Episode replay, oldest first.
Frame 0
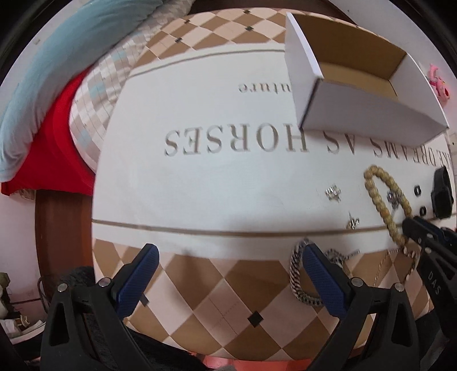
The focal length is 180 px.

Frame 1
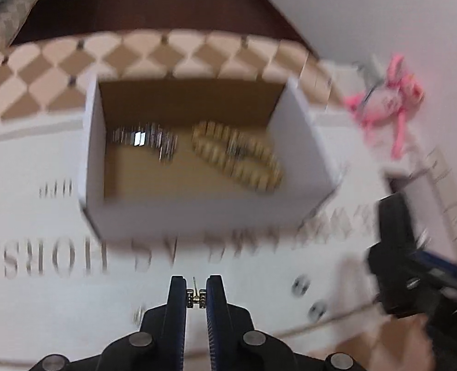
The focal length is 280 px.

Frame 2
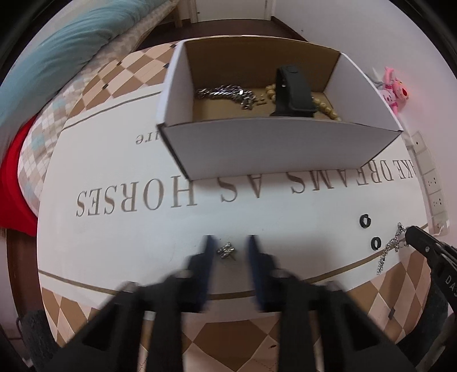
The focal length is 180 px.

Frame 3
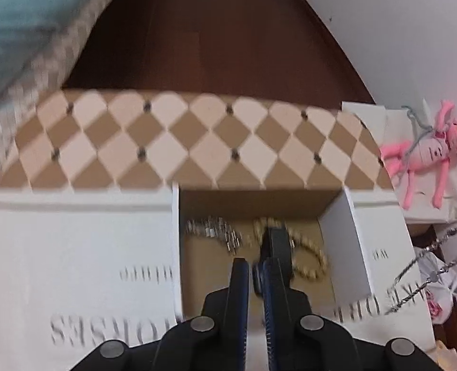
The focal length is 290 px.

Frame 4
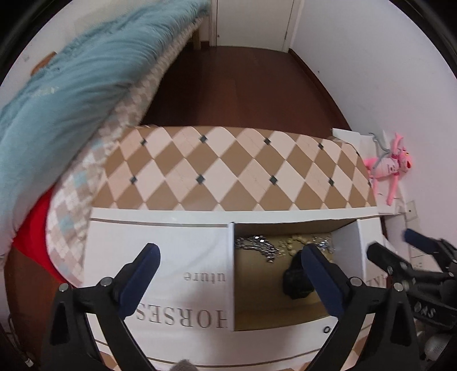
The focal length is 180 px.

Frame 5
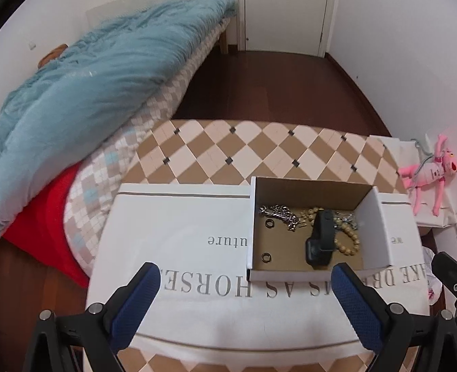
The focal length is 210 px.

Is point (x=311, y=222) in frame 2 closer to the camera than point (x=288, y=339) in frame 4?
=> Yes.
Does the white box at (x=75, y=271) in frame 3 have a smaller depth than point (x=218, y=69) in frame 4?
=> Yes.
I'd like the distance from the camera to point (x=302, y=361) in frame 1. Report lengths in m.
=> Approximately 0.066 meters.
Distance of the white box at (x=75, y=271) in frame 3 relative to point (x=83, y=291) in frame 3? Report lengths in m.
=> Approximately 0.024 meters.
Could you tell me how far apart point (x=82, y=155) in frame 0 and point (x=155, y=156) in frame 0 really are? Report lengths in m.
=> Approximately 0.176 meters.
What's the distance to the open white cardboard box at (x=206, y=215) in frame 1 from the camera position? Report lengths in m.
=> Approximately 0.195 meters.
